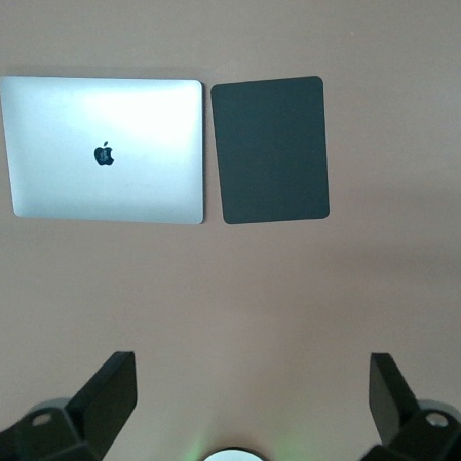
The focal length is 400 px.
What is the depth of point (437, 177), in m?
0.595
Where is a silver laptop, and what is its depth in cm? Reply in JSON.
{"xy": [104, 149], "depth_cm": 60.2}
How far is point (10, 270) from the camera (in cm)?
65.8
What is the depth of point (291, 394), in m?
0.684
